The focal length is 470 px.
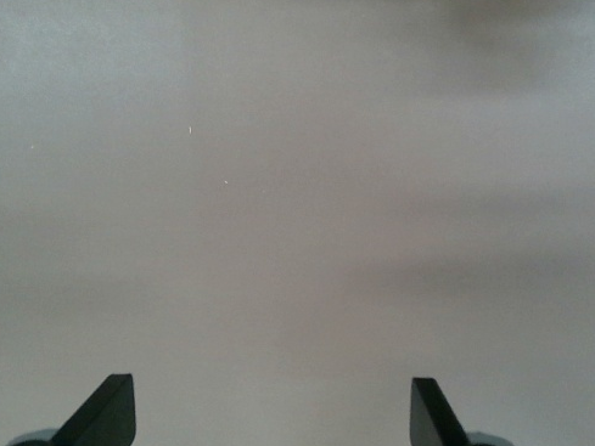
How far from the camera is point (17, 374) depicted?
1.933 feet

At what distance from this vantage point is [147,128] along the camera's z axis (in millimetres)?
511

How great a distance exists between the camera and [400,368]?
1.931ft

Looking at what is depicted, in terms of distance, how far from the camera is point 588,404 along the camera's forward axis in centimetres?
60.4

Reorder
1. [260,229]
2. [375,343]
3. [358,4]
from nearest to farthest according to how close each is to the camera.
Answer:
[358,4]
[260,229]
[375,343]

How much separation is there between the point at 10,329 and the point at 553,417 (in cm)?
69.5

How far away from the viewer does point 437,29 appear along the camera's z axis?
48.5cm

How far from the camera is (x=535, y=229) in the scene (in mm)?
542

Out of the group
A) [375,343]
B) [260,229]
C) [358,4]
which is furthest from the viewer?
[375,343]

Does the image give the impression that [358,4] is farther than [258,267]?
No

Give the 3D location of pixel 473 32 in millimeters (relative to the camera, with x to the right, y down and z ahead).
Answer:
(186, -201, 486)

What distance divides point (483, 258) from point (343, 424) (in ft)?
0.914

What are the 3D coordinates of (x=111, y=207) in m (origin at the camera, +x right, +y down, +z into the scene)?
(-0.210, -0.018, 0.534)

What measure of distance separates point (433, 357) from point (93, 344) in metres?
0.420

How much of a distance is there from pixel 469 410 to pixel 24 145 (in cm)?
62.1

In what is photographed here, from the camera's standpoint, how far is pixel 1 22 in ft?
1.583

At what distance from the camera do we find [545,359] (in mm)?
586

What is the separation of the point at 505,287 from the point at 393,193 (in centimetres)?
18.3

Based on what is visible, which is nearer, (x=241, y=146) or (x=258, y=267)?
(x=241, y=146)

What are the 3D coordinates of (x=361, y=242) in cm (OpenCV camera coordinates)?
(7.5, 2.3, 54.6)

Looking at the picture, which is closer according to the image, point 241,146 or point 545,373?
point 241,146

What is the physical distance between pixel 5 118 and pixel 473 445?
0.557m

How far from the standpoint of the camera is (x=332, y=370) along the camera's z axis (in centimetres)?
58.9
